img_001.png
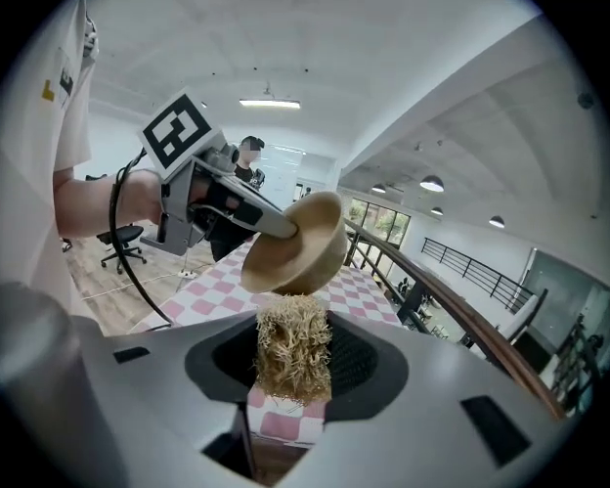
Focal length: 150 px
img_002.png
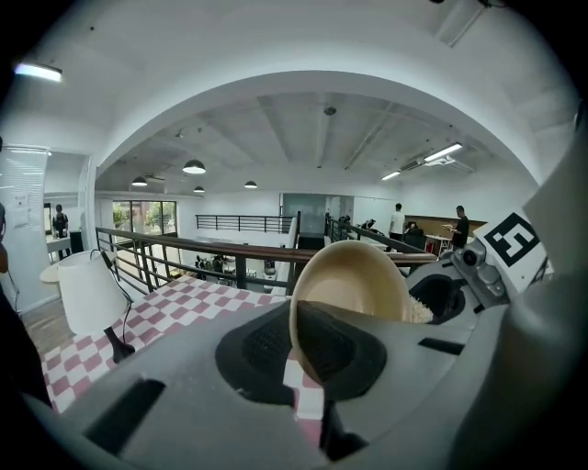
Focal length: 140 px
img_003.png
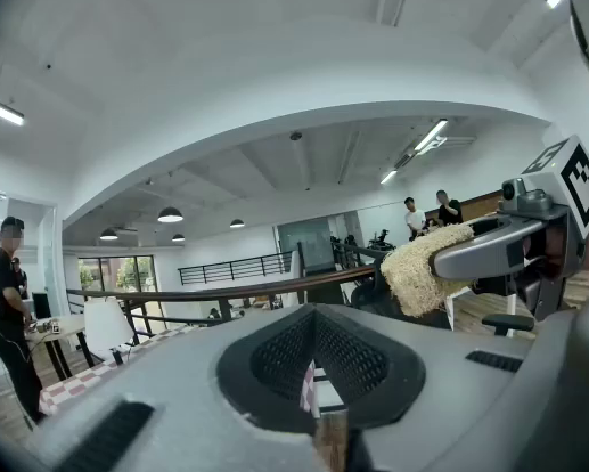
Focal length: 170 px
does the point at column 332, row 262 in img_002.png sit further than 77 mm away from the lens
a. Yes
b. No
a. Yes
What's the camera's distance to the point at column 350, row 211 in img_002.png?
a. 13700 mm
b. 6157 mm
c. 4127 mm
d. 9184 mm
b. 6157 mm
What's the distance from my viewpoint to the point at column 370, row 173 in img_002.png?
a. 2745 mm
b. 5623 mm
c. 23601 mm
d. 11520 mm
b. 5623 mm
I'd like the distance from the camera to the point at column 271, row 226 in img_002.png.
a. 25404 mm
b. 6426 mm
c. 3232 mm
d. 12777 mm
b. 6426 mm
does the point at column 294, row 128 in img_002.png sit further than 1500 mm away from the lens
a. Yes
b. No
a. Yes
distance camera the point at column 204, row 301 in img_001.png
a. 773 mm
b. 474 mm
b. 474 mm
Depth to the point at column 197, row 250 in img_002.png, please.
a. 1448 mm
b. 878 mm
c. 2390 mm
b. 878 mm
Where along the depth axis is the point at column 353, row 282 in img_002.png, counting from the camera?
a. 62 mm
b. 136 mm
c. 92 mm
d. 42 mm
b. 136 mm
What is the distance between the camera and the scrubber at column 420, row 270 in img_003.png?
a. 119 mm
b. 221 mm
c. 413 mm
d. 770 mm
a. 119 mm
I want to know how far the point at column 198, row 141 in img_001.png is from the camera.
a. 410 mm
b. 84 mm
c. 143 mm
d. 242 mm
b. 84 mm
